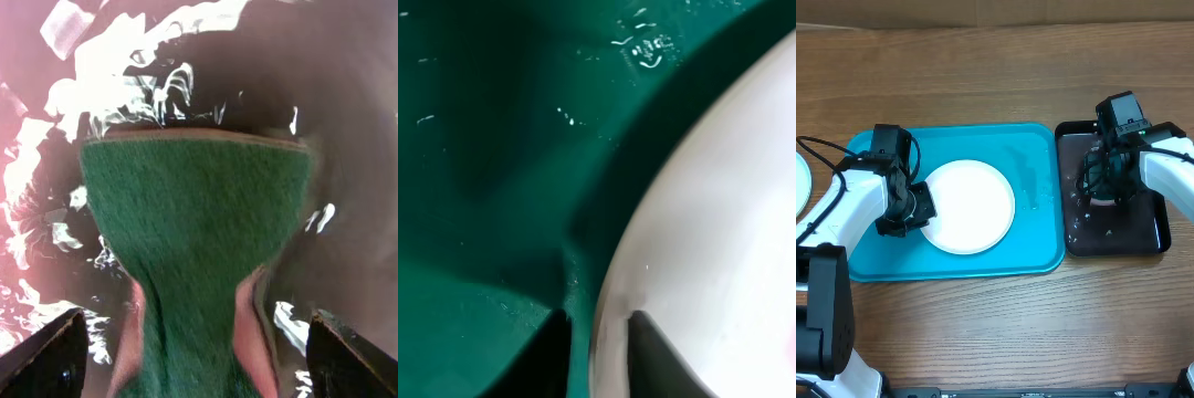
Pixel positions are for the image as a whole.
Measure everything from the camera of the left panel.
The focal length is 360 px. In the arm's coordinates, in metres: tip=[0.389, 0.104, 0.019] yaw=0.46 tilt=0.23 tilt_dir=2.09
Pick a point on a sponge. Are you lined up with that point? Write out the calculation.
Sponge: at (193, 221)
Spot straight below the gripper: (194, 329)
Offset right in the image ≈ 0.000 m
Offset up in the image ≈ 0.029 m
Image right, in the arm's axes = (cos(yaw), sin(yaw)) = (cos(0.46), sin(0.46)) = (0.896, 0.444)
Image up, in the arm's axes = (-sin(yaw), cos(yaw)) = (-0.444, 0.896)
Move = offset right × image right + offset up × image up = 0.000 × (0.896, 0.444) + 0.029 × (-0.444, 0.896) = (-0.013, 0.026) m
Goal = tip + move = (0.389, 0.104) + (-0.013, 0.026) = (0.376, 0.130) m
Length of the move = √((-0.013)² + 0.026²) = 0.029 m
Lined up (within 0.02 m)? 0.029 ≥ 0.02, so no
